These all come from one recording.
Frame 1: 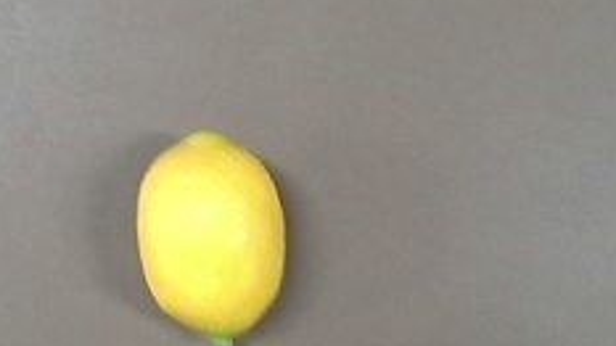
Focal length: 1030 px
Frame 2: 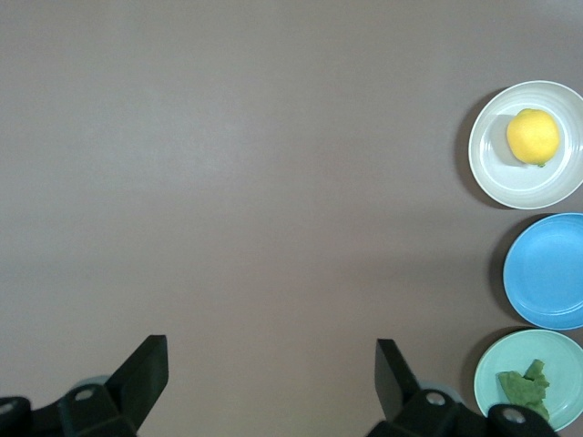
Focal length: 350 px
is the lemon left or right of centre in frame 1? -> left
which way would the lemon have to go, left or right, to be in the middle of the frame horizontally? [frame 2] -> left
